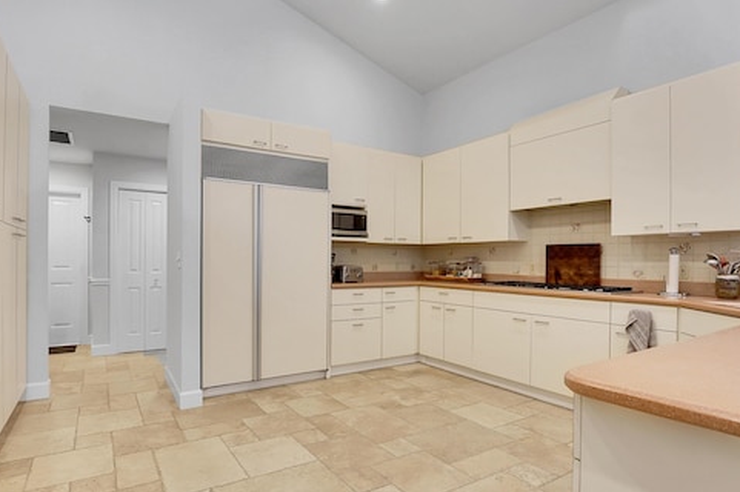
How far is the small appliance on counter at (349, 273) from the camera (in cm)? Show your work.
Opposite edges: (331, 273), (363, 273)
Real span ≈ 33.5 cm
Span in the image = 363 − 331 = 32 px
Focal length ≈ 420 px
Distance from the camera = focal length × real span / span in the image = 420 × 33.5 / 32 = 439.7 cm
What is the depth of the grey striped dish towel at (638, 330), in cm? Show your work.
Opposite edges: (638, 309), (638, 351)
Real span ≈ 27.4 cm
Span in the image = 351 − 309 = 42 px
Distance from the camera = focal length × real span / span in the image = 420 × 27.4 / 42 = 274.0 cm
